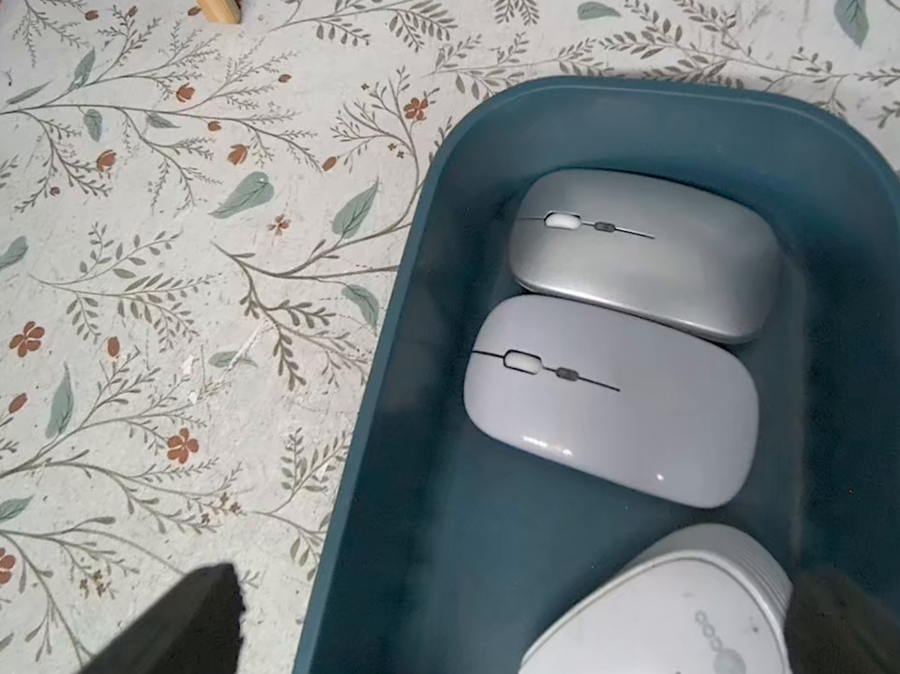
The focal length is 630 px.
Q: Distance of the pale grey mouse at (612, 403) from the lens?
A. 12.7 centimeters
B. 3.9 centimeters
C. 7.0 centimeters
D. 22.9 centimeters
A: D. 22.9 centimeters
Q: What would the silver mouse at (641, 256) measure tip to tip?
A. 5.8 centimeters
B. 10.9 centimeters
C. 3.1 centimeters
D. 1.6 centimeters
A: B. 10.9 centimeters
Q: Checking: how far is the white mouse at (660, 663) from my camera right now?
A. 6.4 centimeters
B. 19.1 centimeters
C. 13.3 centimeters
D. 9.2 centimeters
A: B. 19.1 centimeters
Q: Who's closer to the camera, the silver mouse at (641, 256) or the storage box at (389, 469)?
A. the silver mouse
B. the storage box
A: B. the storage box
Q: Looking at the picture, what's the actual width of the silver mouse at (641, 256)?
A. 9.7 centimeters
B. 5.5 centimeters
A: B. 5.5 centimeters
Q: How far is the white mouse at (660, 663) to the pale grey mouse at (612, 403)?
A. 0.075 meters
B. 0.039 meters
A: A. 0.075 meters
